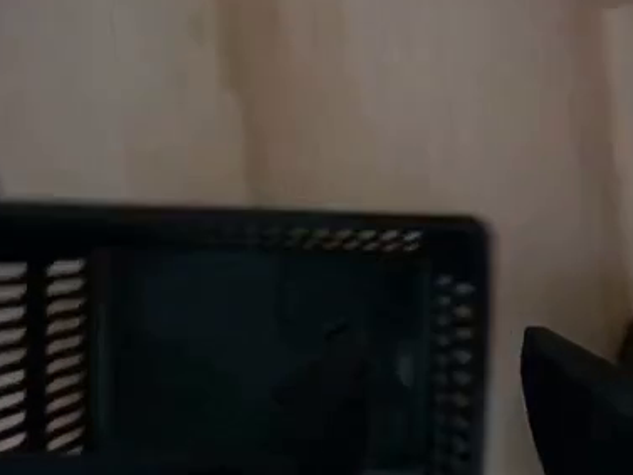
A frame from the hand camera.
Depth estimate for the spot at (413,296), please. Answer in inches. Somewhere near 7.7 in.
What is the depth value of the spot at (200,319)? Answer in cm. Close to 20.8 cm.
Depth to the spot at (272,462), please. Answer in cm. Maybe 5.5 cm.
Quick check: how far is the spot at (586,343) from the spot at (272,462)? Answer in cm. 17.0 cm or so.
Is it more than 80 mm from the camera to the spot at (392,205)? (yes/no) yes
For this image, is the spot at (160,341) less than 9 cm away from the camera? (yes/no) no
